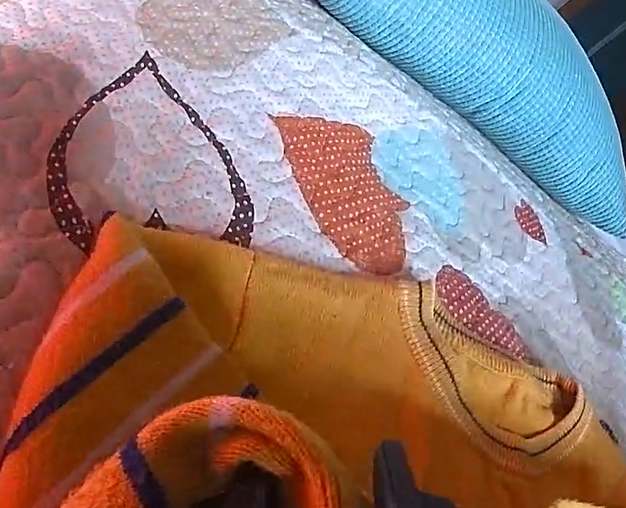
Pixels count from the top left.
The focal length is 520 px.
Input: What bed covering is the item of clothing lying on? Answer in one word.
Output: Quilt
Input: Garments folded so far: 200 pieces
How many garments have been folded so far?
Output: 200 pieces have been folded so far.
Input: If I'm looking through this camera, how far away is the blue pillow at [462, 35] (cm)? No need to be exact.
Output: The blue pillow at [462, 35] sits 39 centimetres from the camera.
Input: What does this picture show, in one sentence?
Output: A mustard-yellow sweater with striped sleeves lies on a patterned quilt, with a light blue cushion near the top right.
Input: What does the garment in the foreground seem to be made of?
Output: It seems to be made of knitted fabric.
